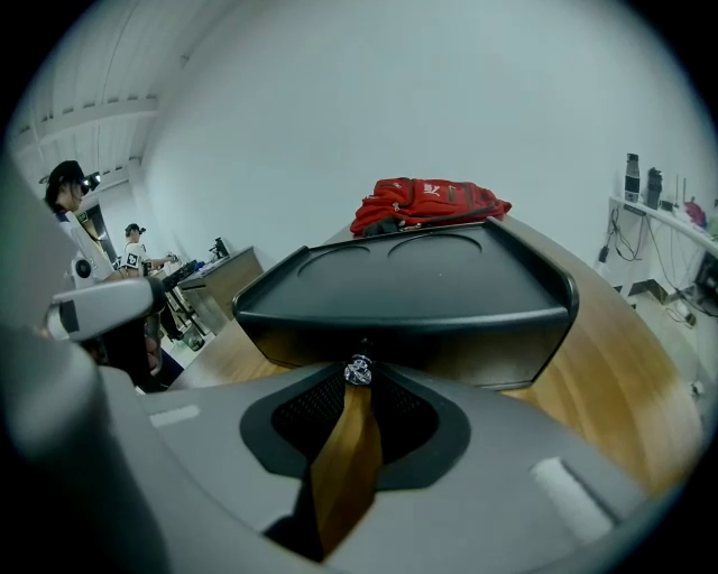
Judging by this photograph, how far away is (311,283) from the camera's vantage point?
14.9cm

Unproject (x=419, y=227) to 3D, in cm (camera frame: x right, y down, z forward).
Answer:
(15.9, -15.5, 43.2)

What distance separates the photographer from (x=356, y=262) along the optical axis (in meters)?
0.156

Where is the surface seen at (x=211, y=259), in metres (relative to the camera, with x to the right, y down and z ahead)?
(-1.556, -0.258, 1.431)

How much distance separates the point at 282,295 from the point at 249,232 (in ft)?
4.396

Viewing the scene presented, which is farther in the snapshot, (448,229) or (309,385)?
(448,229)

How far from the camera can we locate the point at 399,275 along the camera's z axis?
5.08 inches

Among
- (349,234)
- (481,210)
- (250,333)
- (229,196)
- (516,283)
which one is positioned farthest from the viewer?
(229,196)

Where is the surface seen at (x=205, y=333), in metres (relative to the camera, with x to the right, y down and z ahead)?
(-1.975, 0.635, 1.681)

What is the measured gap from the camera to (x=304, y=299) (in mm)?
133

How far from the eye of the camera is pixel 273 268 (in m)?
0.175

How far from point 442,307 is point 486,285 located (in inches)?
1.56

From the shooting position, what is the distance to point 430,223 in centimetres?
42.3

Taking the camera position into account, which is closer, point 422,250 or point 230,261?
point 422,250

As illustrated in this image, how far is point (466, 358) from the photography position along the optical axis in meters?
0.097

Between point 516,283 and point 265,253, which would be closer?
point 516,283

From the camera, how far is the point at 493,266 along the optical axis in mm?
113

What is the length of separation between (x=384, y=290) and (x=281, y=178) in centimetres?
107.6

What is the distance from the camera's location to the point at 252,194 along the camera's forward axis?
0.954 m

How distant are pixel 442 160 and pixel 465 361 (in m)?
0.833

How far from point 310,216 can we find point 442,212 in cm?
76.5

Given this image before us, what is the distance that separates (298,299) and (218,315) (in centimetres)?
144.9

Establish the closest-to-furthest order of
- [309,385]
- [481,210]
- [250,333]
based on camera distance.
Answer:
[309,385] → [250,333] → [481,210]
